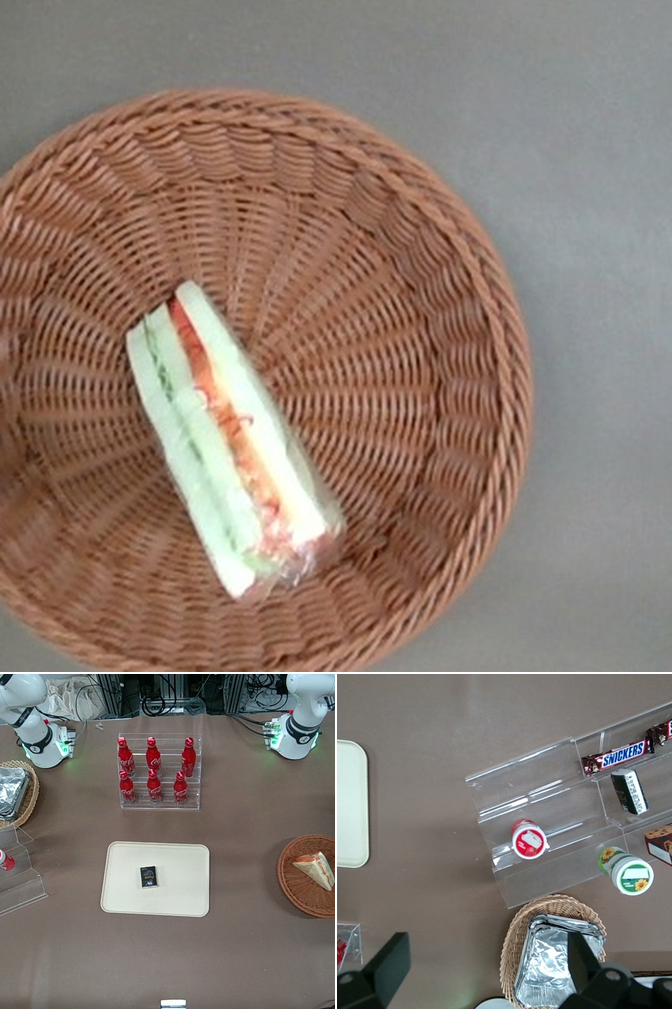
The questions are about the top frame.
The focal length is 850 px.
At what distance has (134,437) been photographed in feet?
1.418

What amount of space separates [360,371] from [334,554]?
0.098 metres

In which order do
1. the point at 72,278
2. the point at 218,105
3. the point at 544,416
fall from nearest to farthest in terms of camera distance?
the point at 218,105 < the point at 72,278 < the point at 544,416

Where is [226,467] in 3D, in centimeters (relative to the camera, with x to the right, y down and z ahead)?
(-4.6, 5.5, 35.0)

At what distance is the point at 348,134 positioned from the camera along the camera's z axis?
384 mm

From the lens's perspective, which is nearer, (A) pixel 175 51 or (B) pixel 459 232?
(B) pixel 459 232

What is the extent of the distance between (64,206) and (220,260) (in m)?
0.080

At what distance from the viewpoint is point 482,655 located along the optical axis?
0.478m

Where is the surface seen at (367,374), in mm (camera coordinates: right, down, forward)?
(16, 20, 435)

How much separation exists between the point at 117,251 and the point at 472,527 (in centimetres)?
22.1

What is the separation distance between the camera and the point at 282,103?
37.9 centimetres

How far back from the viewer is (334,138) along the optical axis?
0.380 meters

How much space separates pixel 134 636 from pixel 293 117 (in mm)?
268

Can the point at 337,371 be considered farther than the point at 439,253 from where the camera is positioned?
Yes

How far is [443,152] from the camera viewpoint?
0.443 m

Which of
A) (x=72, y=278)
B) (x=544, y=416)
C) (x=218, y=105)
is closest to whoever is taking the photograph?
(x=218, y=105)

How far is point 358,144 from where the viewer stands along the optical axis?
1.260 feet

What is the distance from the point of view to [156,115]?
376mm

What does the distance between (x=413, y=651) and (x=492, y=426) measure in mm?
154

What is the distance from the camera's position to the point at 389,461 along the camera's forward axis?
44.4cm

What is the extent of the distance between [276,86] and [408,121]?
0.070 m

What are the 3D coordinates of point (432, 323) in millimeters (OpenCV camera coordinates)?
(49, -6, 434)

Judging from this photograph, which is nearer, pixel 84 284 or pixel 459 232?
pixel 459 232
